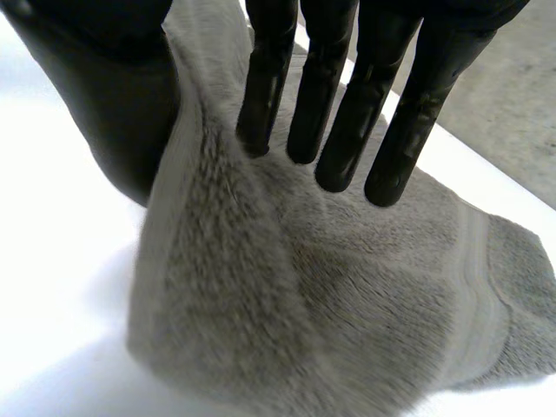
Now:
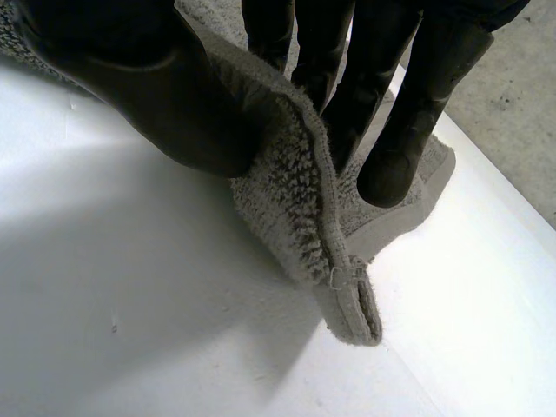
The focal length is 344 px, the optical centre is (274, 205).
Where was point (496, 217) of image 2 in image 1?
out of view
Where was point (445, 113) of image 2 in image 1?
[490, 163]
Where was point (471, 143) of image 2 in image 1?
[523, 190]
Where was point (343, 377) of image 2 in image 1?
out of view
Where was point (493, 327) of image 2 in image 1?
out of view
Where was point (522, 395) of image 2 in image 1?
out of view
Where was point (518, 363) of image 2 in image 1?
out of view
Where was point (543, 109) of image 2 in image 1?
out of view
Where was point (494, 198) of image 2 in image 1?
out of view
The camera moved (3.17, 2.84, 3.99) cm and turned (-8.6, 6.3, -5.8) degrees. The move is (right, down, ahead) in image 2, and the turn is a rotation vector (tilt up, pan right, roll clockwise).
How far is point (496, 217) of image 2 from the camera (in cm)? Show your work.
Match in image 1: out of view, so can't triangulate
Depth by eye ≈ 38.3 cm
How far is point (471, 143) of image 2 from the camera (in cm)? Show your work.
Match in image 1: (523, 190)
Lens distortion: small
With the camera's turn undone = (523, 190) rotated by (8.6, -6.3, 5.8) degrees = (475, 163)
Shift in y = 163 - 143 = 20 px
Pixels from centre = 163 - 205 = -42 px
Depth = (focal length · move down - pixels from centre · move ahead) / shift = (344 · 2.84 - (-42) · 3.99) / 20 = (976.96 - (-167.58)) / 20 = 1144.54 / 20 = 57.2 cm
